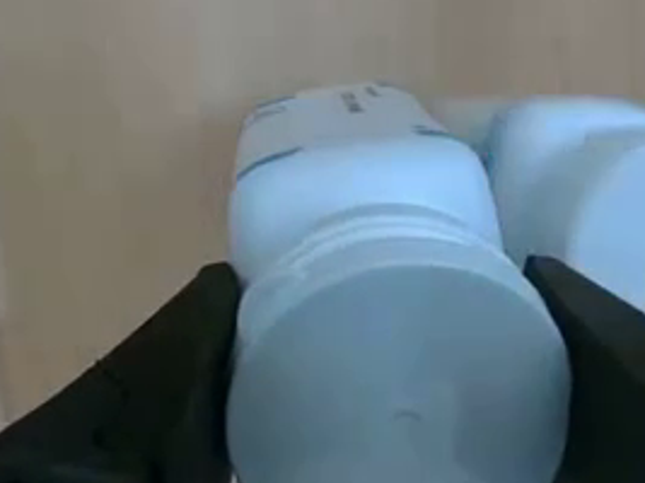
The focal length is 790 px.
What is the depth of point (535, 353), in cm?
8.4
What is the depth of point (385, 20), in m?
0.198
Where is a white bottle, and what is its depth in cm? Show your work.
Position in the image: (402, 370)
Edges: (237, 330), (556, 330)
Apparent size = 556 - 237 = 319 px
True size ≈ 3.4 cm
Distance from the camera = focal length × true size / apparent size = 790 × 3.4 / 319 = 8.4 cm
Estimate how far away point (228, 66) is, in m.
0.190
